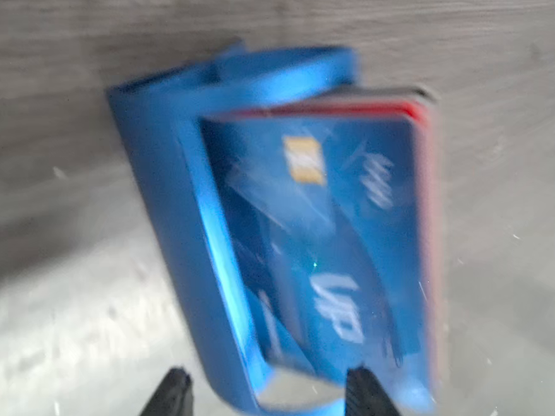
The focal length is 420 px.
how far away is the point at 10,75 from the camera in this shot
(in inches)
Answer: Approximately 4 in.
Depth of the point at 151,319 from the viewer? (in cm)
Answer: 13 cm or so.
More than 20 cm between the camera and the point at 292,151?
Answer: no
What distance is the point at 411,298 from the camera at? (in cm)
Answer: I'd say 11 cm.
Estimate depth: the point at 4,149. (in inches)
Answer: The depth is 4 in.
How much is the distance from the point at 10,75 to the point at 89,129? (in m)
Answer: Estimated: 0.02 m.
